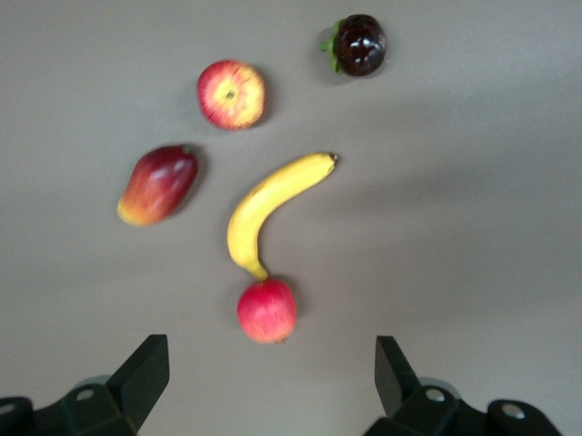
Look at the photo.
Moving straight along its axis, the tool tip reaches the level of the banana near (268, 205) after 0.271m.
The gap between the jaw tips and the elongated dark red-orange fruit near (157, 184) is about 0.306m.
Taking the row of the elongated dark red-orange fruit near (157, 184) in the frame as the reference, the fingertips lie below it.
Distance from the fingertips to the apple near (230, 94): 0.288m.
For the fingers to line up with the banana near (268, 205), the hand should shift 0.021m to the left.
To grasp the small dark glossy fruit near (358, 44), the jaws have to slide right.
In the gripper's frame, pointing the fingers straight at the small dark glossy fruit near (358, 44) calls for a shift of 0.077m to the right and 0.227m up.
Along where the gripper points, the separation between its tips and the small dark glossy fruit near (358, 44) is 0.218m.
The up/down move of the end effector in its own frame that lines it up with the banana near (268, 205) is 0.058m up.
